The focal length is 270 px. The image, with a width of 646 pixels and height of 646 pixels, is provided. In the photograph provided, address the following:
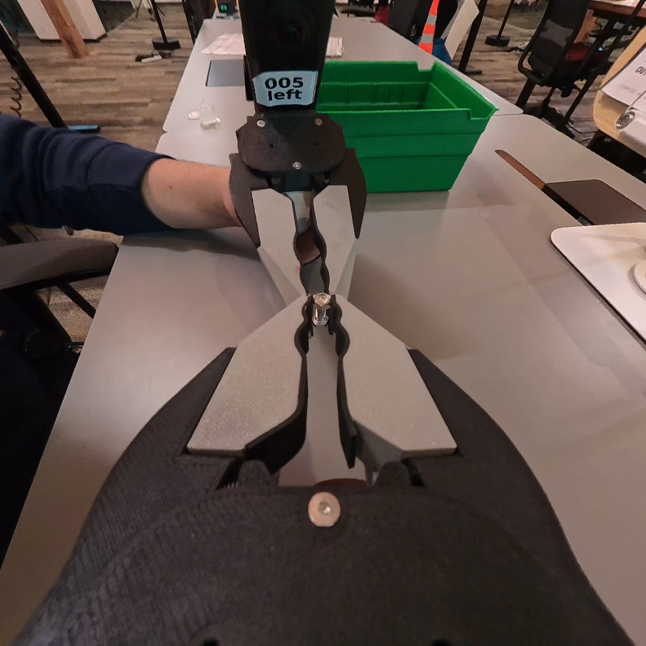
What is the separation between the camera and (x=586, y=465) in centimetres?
19.2

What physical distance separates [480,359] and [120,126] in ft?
10.955

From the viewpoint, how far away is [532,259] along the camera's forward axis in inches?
12.48

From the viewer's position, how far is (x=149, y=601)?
0.039 meters

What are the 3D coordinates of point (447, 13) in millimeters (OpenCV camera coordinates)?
(1447, -3605, 3155)

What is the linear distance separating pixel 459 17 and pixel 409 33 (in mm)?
2402

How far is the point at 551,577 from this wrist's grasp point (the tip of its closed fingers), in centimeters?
12.8

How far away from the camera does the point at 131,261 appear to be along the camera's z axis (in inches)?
11.85

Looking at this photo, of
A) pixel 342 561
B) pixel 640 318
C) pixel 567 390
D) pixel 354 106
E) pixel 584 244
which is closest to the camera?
pixel 342 561

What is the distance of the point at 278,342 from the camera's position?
98 mm

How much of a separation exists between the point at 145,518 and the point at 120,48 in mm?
6244

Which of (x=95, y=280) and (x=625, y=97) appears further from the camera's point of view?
(x=95, y=280)

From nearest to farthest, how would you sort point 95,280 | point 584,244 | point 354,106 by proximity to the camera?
point 584,244, point 354,106, point 95,280

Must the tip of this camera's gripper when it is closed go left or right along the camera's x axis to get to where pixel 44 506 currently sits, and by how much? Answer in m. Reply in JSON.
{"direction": "left", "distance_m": 0.177}

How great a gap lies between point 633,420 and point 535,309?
0.113 meters

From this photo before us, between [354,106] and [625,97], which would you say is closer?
[625,97]

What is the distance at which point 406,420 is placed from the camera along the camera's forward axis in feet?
0.231

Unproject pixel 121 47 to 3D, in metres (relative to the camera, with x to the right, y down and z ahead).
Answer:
(-2.892, -3.961, 3.898)

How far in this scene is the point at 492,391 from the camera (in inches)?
8.77

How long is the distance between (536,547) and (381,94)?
0.590 meters

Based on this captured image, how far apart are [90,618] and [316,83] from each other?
0.779 feet

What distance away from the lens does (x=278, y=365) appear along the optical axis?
0.289 ft

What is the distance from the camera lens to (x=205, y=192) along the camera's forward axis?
0.909ft

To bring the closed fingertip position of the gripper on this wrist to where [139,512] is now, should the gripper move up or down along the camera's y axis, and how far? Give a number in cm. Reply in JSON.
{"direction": "down", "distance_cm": 5.1}

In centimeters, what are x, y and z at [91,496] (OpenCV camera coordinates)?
(-15.1, 11.3, 17.6)

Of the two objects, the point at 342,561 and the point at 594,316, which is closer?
the point at 342,561

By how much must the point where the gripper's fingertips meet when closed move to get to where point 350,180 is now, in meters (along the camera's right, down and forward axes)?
(0.019, -0.084, 0.034)
